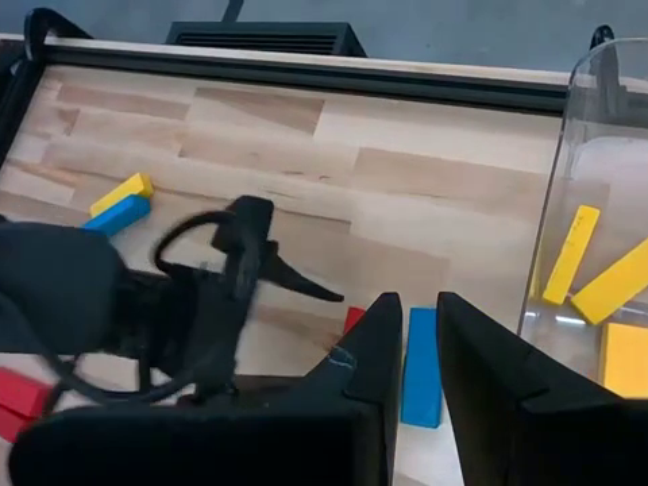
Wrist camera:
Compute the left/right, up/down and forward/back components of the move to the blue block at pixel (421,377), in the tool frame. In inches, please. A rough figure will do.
It's 1in right, 7in down and 7in forward in the gripper's frame.

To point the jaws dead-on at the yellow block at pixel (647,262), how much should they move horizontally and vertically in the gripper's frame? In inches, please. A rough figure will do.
Move 7in right and 3in down.

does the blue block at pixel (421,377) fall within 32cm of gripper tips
Yes

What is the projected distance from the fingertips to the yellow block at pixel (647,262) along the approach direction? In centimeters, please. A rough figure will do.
About 19cm.

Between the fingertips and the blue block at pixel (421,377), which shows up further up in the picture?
The fingertips are further up in the picture.

